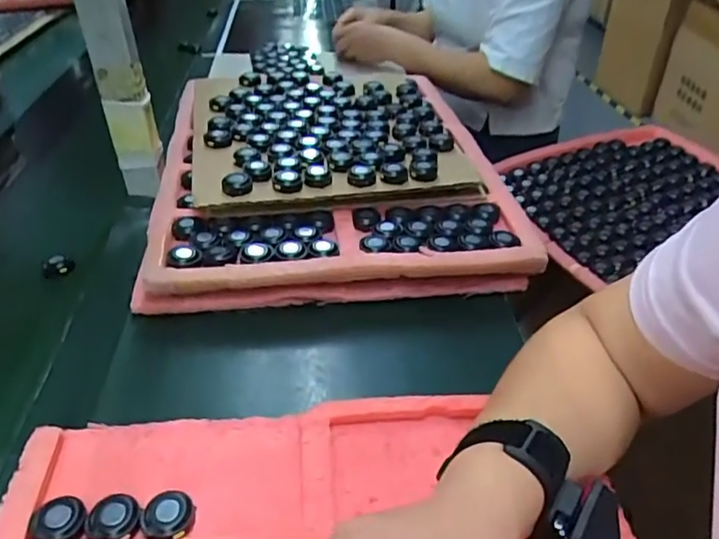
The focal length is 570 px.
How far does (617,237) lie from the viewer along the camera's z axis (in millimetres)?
825

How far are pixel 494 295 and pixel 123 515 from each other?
378 millimetres

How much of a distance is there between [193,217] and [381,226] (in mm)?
190

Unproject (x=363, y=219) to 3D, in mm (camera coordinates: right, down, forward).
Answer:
(4, -52, 585)

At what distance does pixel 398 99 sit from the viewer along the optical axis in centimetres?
78.0

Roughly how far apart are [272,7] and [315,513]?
1782 mm

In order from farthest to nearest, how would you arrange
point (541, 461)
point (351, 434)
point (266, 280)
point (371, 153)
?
point (371, 153) → point (266, 280) → point (351, 434) → point (541, 461)

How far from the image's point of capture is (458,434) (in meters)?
0.413

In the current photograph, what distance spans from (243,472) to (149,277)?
0.210 m

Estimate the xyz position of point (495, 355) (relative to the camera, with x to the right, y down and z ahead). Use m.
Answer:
(0.134, 0.085, 0.561)

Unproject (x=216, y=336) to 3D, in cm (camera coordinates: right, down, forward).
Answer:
(-13.3, 6.2, 52.8)

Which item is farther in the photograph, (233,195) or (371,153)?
(371,153)

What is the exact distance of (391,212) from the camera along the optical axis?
59.5 centimetres

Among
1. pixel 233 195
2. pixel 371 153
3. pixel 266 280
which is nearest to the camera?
pixel 266 280

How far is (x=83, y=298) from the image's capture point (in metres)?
0.542

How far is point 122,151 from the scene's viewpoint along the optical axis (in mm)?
646

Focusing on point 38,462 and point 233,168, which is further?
point 233,168

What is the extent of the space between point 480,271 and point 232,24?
3.140ft

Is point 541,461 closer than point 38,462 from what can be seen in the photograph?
Yes

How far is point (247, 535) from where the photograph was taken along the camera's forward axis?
1.115 feet

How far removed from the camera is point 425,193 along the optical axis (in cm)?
60.1

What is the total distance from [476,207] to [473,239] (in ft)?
0.224

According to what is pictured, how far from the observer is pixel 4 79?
1425mm
